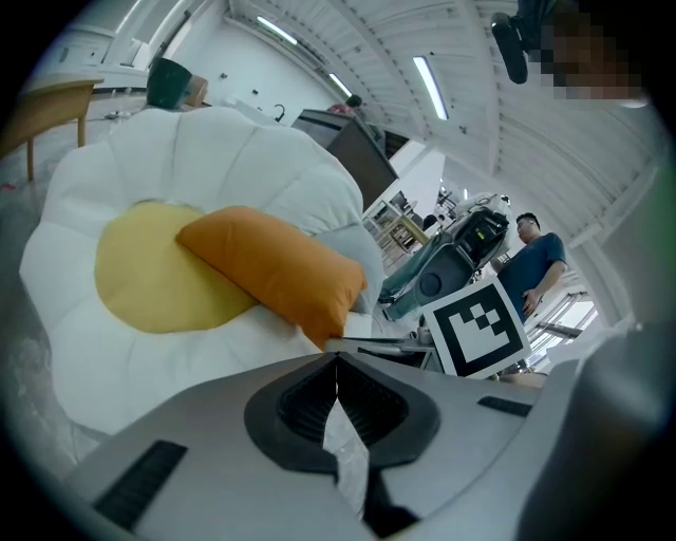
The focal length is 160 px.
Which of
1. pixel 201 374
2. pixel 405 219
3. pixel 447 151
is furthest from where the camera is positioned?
pixel 447 151

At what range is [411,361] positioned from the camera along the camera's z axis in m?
0.113

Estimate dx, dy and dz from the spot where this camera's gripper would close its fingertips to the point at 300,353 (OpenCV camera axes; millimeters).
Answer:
(-65, 77, 124)

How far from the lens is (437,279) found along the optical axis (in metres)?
0.995

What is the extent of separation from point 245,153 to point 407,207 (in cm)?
417.9

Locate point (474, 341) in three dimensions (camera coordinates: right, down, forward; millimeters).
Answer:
(93, 48, 83)

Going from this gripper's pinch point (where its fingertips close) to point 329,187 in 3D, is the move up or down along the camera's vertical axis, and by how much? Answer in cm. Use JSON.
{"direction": "up", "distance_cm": 29.2}

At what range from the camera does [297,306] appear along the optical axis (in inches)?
8.39

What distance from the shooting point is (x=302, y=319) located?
0.215 meters

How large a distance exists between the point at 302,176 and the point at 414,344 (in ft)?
1.588

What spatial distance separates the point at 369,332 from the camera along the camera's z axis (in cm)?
34.2

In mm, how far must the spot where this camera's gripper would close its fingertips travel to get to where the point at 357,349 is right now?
44

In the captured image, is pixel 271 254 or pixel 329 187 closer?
pixel 271 254

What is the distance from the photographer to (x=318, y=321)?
205mm

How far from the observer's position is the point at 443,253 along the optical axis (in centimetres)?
93.2

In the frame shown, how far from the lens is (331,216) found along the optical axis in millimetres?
426

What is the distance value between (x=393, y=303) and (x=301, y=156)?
1245 millimetres

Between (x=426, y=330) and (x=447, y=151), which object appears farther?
(x=447, y=151)

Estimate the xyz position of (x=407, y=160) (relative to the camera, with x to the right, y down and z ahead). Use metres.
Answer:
(1.855, -2.939, 3.510)

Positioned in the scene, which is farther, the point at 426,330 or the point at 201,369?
the point at 201,369

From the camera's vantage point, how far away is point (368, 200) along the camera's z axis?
0.915m

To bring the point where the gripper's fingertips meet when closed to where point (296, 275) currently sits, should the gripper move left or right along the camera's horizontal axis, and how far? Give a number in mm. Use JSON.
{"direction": "left", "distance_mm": 64}

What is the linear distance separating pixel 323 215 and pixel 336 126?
1.739 ft

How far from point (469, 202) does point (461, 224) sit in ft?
1.151

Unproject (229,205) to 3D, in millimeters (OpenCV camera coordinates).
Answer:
(-310, -191, 394)

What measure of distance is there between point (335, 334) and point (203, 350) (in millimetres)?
207

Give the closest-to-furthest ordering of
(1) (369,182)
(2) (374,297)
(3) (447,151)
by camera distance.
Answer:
(2) (374,297) → (1) (369,182) → (3) (447,151)
